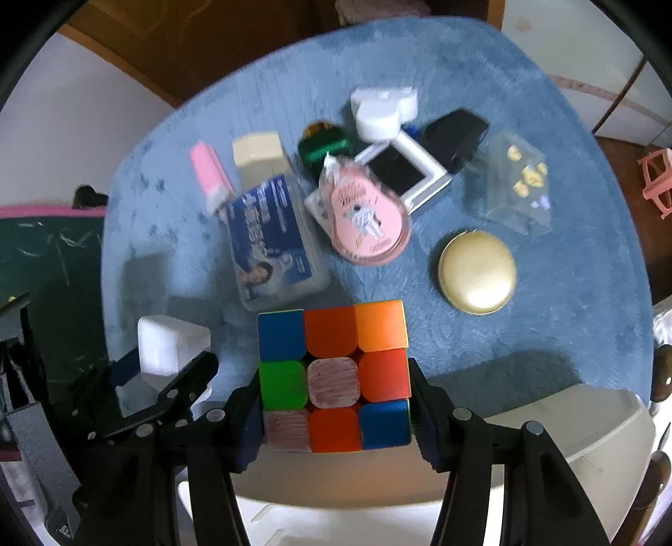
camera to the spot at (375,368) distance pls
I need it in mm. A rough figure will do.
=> ~88 millimetres
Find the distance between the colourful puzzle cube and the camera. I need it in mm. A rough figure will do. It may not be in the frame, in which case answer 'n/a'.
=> ~92 millimetres
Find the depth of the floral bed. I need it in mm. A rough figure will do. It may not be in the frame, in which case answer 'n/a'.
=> n/a
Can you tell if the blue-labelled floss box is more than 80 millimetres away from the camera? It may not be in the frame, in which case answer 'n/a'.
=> yes
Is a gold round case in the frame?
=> yes
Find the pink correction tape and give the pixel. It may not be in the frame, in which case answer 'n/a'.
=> (366,223)
